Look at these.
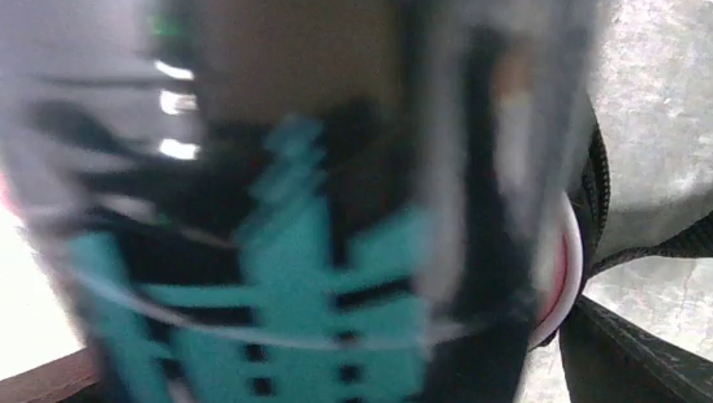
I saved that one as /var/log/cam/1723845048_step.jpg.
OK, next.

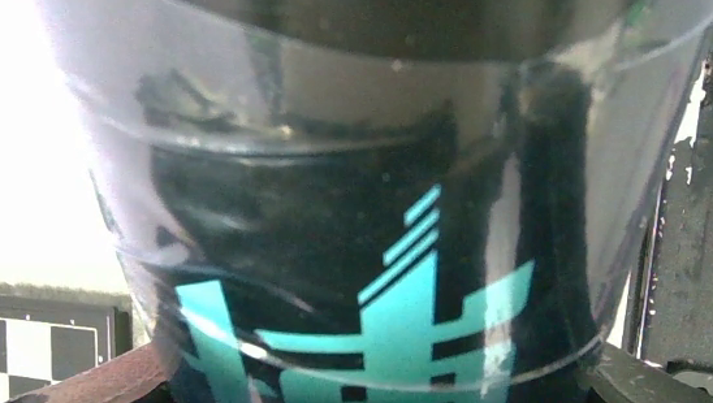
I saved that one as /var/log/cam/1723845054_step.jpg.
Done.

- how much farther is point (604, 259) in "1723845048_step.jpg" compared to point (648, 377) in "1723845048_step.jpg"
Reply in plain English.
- 61 mm behind.
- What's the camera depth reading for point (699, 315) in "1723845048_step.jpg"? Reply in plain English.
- I'd estimate 151 mm.
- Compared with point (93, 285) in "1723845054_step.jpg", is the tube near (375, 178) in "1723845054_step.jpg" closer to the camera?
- Yep
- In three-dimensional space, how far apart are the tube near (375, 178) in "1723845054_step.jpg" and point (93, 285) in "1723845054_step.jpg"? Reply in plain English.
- Approximately 368 mm.
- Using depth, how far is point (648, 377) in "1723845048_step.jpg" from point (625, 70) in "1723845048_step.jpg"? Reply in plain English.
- Somewhere around 68 mm.
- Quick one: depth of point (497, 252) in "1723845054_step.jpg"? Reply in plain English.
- I'd estimate 58 mm.
